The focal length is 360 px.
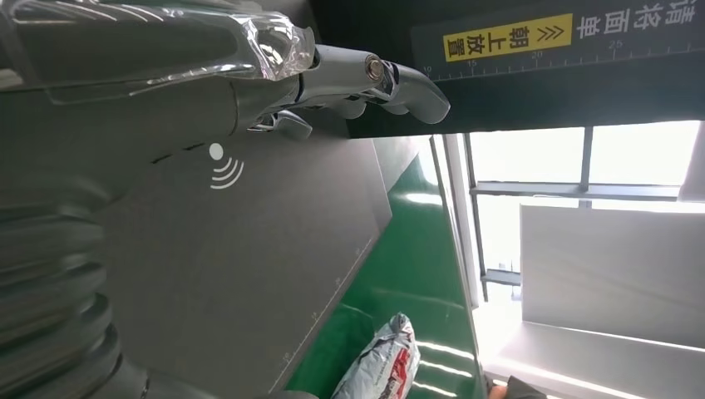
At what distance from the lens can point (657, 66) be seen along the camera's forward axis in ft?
0.815

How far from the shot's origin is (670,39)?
0.238 m

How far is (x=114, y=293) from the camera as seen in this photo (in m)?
0.194

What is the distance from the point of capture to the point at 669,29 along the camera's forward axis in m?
0.236

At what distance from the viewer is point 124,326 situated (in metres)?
0.198
